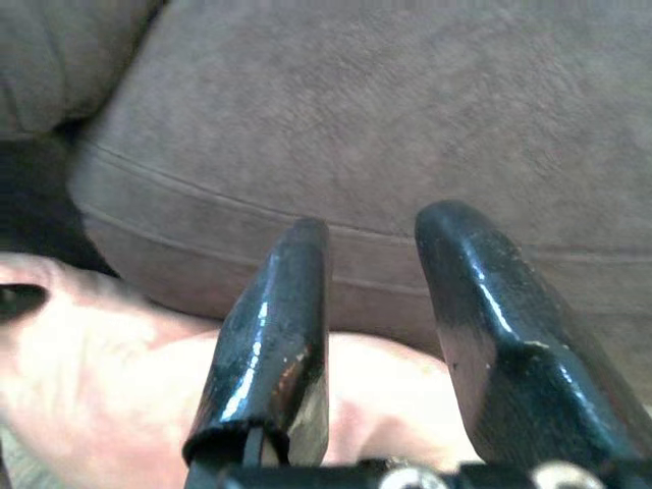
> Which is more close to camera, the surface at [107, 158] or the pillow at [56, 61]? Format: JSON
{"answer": "pillow at [56, 61]"}
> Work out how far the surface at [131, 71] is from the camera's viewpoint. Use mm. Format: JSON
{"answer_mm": 248}
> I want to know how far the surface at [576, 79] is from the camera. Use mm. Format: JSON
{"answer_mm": 198}
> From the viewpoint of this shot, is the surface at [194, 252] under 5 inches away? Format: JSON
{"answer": false}
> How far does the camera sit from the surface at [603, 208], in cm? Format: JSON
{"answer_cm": 19.6}
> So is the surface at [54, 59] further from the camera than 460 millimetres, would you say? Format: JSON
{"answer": false}
